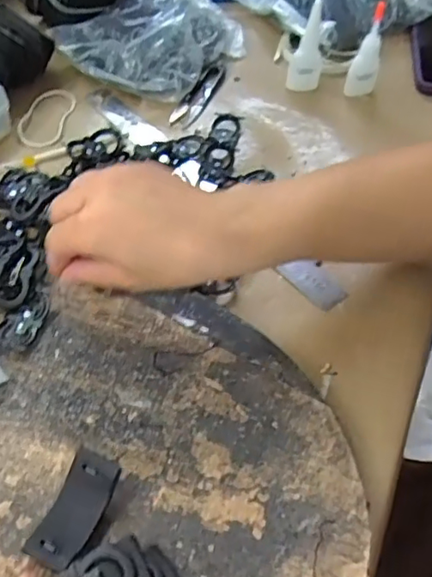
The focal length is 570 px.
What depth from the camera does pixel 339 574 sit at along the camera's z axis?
293 mm

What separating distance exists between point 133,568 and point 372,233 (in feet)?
0.74

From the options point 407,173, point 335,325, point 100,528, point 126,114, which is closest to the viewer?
point 100,528

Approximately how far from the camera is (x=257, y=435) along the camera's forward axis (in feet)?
1.10

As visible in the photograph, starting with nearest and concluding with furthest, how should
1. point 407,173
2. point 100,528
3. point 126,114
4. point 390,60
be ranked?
point 100,528, point 407,173, point 126,114, point 390,60

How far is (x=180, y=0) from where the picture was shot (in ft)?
1.87

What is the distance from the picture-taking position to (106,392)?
34.7cm

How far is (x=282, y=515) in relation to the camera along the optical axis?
0.31m

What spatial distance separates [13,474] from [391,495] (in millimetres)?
214

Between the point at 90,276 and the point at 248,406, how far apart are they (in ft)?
0.41

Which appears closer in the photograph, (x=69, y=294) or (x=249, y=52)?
(x=69, y=294)

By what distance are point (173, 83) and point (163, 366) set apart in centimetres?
27.5

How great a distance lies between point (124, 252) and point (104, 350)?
0.08 meters

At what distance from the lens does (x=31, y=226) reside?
0.40m

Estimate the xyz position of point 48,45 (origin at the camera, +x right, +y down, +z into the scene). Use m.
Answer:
(-0.152, -0.220, 0.513)

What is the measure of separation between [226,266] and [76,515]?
0.15m

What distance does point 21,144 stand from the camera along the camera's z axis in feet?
1.61

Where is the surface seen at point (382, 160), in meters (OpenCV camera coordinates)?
(0.103, -0.079, 0.360)

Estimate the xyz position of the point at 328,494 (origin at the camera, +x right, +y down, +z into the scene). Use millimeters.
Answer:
(62, 113, 317)

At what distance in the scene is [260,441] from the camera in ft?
1.09

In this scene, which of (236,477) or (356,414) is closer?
(236,477)

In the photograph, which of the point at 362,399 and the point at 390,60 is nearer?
the point at 362,399

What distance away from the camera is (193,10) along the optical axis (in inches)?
21.73
